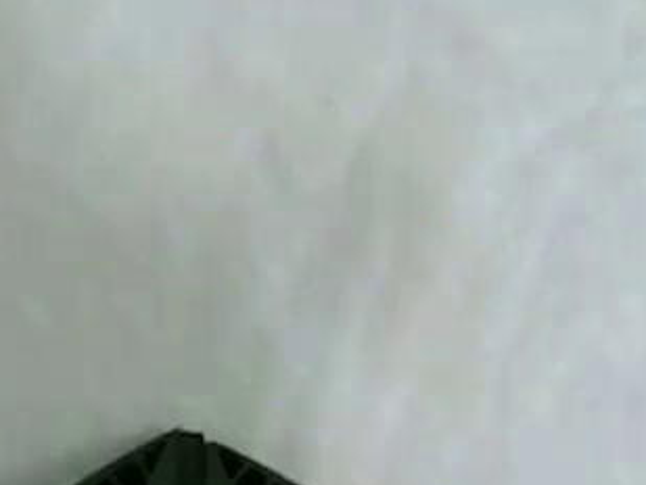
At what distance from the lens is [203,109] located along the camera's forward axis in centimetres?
13.8

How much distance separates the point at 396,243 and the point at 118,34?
50 mm

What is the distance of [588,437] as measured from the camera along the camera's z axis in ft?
0.48

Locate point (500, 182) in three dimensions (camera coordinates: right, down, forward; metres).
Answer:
(0.027, -0.009, 0.146)

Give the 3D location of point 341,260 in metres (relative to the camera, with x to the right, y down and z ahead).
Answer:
(0.003, 0.003, 0.142)

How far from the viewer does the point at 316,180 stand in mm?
141

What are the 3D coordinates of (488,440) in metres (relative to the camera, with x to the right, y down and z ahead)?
(0.025, 0.030, 0.142)

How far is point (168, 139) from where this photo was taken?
0.449 ft

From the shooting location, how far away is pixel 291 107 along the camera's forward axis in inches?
5.53

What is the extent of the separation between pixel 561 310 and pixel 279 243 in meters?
0.04

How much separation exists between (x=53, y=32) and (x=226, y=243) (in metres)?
0.04

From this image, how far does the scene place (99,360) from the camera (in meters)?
0.14

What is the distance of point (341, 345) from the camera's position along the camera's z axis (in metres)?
0.14

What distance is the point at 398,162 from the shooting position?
0.470ft

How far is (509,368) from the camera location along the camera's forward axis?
143mm
